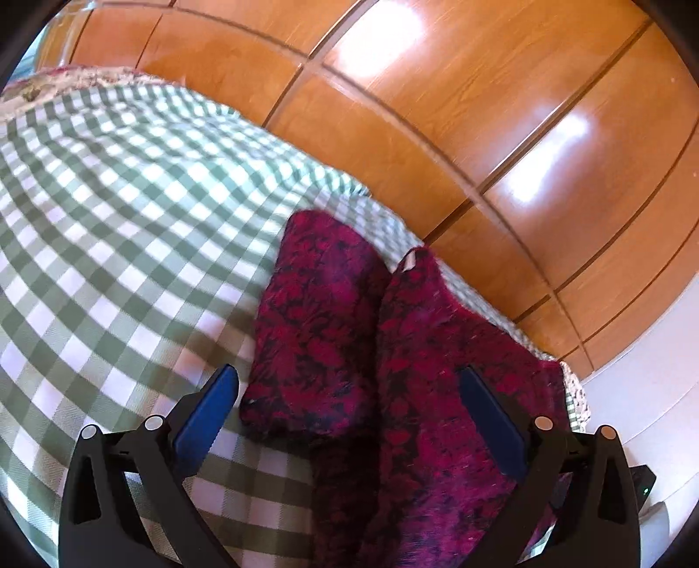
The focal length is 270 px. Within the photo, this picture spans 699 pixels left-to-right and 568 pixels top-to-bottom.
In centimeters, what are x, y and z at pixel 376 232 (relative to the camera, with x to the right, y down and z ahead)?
(3.3, -8.1, 35.4)

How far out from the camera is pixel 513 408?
0.245 ft

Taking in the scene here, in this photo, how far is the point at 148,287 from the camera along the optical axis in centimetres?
12.1

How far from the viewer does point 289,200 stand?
26.8cm

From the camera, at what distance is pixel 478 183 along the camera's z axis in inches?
17.48

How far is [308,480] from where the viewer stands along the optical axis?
0.120 meters

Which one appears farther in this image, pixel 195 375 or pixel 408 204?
pixel 408 204

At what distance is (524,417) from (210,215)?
0.237 metres

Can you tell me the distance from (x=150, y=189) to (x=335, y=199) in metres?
0.235

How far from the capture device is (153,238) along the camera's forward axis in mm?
141

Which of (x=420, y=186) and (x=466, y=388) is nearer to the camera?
(x=466, y=388)

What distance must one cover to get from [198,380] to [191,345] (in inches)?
0.78

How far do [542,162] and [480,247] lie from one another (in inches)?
9.33

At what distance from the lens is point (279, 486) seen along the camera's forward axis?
0.109 metres

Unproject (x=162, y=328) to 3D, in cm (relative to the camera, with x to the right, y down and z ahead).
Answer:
(-10.0, 1.9, 11.7)

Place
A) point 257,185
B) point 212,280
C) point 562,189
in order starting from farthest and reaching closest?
point 562,189
point 257,185
point 212,280

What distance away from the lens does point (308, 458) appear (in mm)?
129
